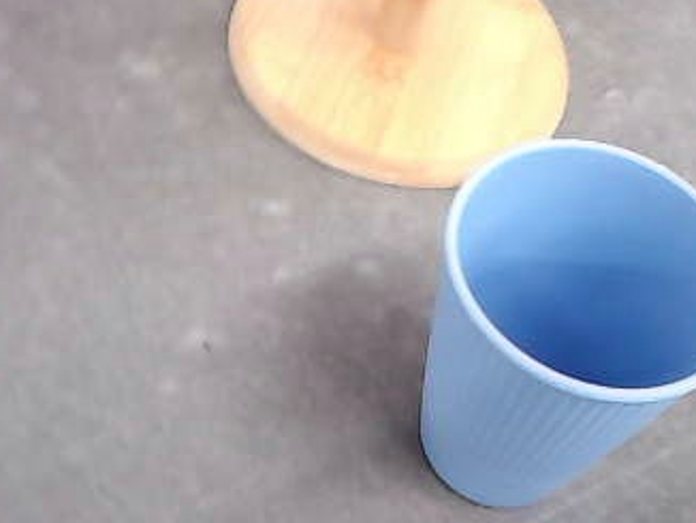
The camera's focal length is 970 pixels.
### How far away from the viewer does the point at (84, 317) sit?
13.8 inches

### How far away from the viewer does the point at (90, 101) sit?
16.2 inches

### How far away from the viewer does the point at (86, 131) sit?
15.8 inches

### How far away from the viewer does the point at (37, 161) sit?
15.3 inches

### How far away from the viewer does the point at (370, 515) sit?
12.5 inches

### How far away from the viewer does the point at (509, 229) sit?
11.6 inches

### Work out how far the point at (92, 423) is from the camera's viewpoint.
12.9 inches

